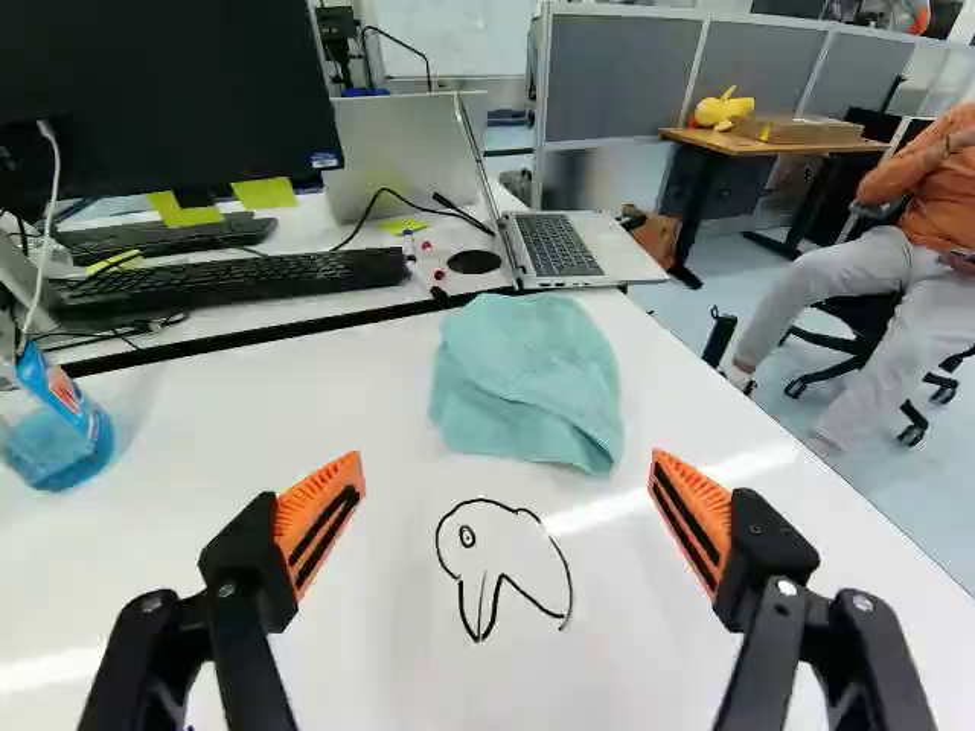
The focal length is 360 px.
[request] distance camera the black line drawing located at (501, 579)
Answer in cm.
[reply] 24.8 cm
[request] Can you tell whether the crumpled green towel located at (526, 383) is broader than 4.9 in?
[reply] Yes
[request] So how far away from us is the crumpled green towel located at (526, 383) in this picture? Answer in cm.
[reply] 34.7 cm
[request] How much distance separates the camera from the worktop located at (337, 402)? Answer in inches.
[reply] 14.7 in
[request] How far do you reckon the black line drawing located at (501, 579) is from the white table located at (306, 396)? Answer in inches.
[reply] 10.6 in
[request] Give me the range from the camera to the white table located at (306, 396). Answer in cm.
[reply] 38.0 cm
